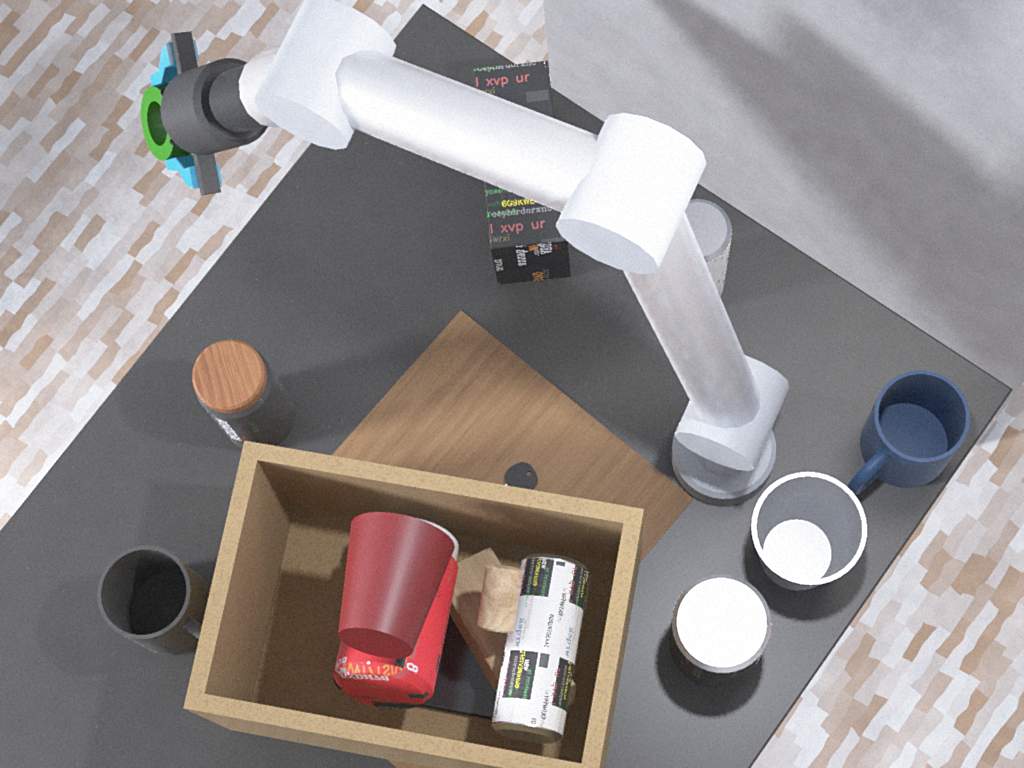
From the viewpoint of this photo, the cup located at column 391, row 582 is 1.36 meters away.
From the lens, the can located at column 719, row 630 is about 1.43 meters away.
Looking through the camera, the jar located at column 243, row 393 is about 1.47 meters away.
